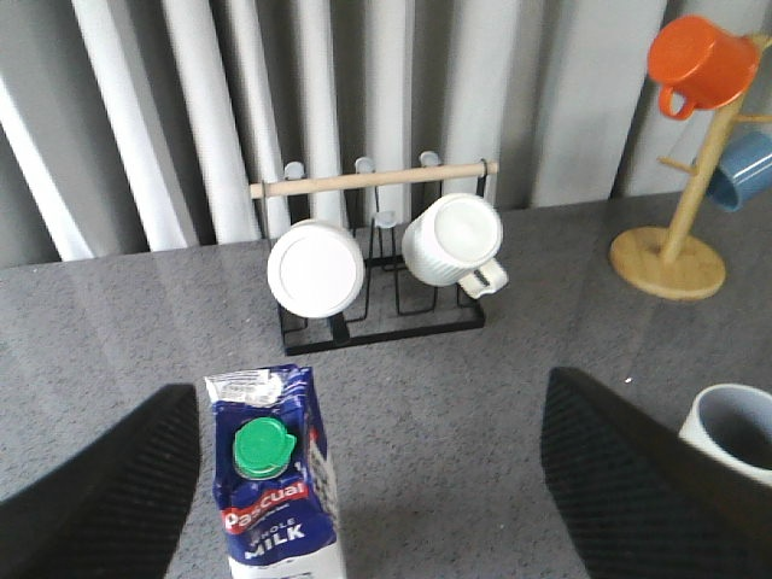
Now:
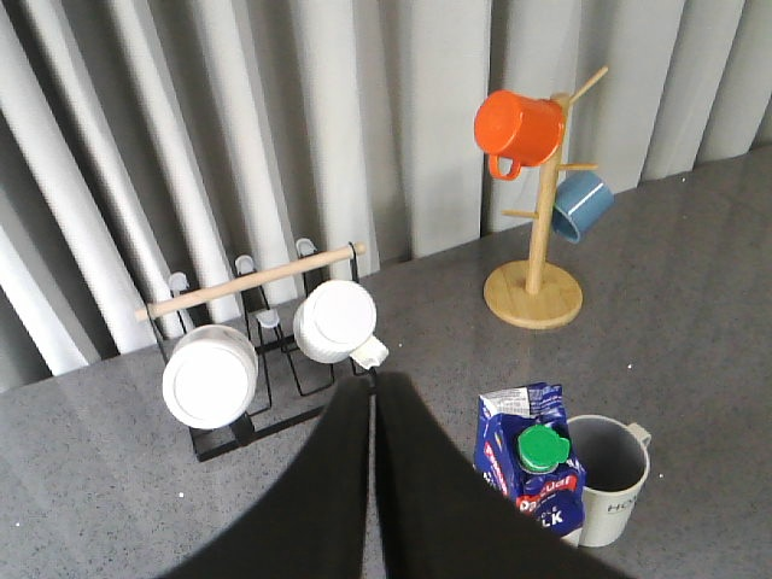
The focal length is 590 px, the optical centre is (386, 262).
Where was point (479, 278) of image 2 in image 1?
[605, 237]
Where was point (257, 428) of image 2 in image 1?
[351, 334]
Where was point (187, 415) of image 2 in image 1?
[288, 297]
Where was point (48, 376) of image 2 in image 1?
[147, 251]
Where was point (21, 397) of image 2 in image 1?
[118, 264]
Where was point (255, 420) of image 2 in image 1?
[349, 326]
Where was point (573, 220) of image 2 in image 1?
[738, 184]
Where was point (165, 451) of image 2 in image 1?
[253, 339]
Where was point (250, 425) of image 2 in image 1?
[344, 329]
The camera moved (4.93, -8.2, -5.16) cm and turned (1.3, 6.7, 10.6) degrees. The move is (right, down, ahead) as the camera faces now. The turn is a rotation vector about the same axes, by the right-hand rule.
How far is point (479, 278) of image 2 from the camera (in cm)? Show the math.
Same point in image 1: (605, 237)
Lens distortion: small
Corrected for the turn = (605, 237) rotated by (-1.3, -6.7, -10.6) degrees = (523, 219)
Parallax in y = 219 - 278 = -59 px
Pixels from centre = 219 - 262 = -43 px
Depth = (focal length × move down - pixels from centre × move ahead) / parallax = (590 × (-8.2) - (-43) × (-5.16)) / (-59) = (-4838 - 221.88) / (-59) = -5059.88 / (-59) = 85.8 cm
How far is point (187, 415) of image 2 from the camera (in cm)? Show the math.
Same point in image 1: (288, 297)
Lens distortion: small
Corrected for the turn = (288, 297) rotated by (-1.3, -6.7, -10.6) degrees = (225, 336)
Parallax in y = 336 - 415 = -79 px
Pixels from centre = 336 - 262 = 74 px
Depth = (focal length × move down - pixels from centre × move ahead) / parallax = (590 × (-8.2) - 74 × (-5.16)) / (-79) = (-4838 - (-381.84)) / (-79) = -4456.16 / (-79) = 56.4 cm
